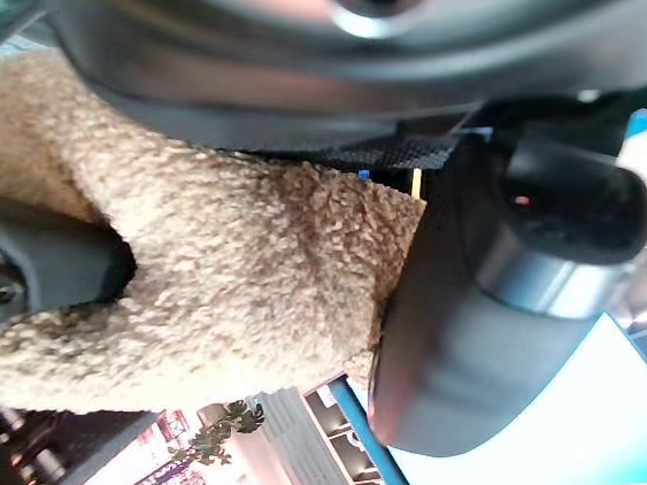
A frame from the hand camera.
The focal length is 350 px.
Is the distance from the camera to the spot at pixel <389, 41> smaller than the distance from the camera to the spot at pixel <180, 308>?
yep

Distance of the spot at pixel <180, 308> relative to the spot at pixel <32, 367>? Reply in plain English.
Best guess: 34 millimetres.

How far off is the spot at pixel <220, 283> from whoever took this picture? Reply in plain English.
The camera is 84 millimetres from the spot at pixel <220, 283>.

